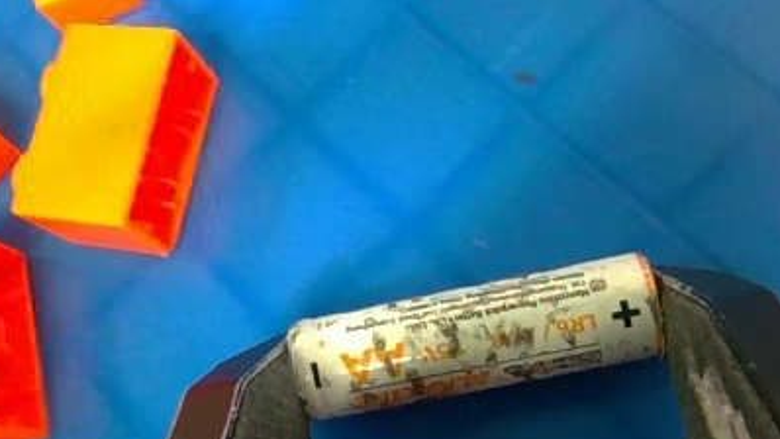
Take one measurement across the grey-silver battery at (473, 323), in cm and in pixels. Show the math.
Physical size ≈ 1.4 cm
Edge pixels: (466, 288), (486, 389)
Apparent size = √((486 − 466)² + (389 − 288)²) = 103 px
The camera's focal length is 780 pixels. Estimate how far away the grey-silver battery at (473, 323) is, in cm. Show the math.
Distance from the camera = focal length × physical size / apparent size = 780 × 1.4 / 103 = 10.6 cm
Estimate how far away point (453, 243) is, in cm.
12.1
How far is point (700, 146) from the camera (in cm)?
11.9
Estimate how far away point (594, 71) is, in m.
0.126
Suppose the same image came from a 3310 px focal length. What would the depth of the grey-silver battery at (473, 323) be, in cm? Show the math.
Distance from the camera = focal length × physical size / apparent size = 3310 × 1.4 / 103 = 45.0 cm
